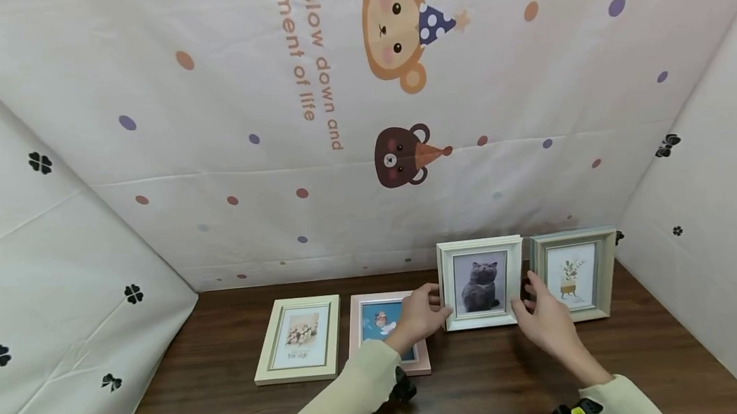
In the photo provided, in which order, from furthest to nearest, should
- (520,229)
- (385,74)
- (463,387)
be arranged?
(520,229), (463,387), (385,74)

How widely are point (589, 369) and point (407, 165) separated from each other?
1.303 feet

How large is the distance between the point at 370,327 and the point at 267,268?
0.870ft

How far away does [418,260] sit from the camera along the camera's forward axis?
733mm

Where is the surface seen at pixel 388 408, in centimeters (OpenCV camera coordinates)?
(3.3, 37.1, 51.9)

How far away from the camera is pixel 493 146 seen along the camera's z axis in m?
0.53

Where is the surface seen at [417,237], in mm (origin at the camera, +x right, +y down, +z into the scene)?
(103, 71, 672)

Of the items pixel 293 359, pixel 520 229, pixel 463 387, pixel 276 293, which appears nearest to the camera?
pixel 463 387

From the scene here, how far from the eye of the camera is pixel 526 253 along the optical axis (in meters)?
0.57

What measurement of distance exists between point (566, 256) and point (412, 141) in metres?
0.37

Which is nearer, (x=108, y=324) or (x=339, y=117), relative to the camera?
(x=339, y=117)

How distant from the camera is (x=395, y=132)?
48.7 centimetres

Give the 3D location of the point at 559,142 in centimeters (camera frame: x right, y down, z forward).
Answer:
(32.0, -12.0, 54.3)

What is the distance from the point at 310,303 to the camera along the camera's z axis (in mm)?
703

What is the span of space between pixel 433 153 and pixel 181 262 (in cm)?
56.6

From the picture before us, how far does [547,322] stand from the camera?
448mm

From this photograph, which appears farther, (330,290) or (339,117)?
(330,290)

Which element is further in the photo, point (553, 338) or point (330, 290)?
point (330, 290)

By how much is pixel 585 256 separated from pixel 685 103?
1.052 ft

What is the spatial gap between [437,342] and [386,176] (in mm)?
359

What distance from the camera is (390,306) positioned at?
2.228ft

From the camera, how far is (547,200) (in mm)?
624

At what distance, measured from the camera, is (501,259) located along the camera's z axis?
580 mm
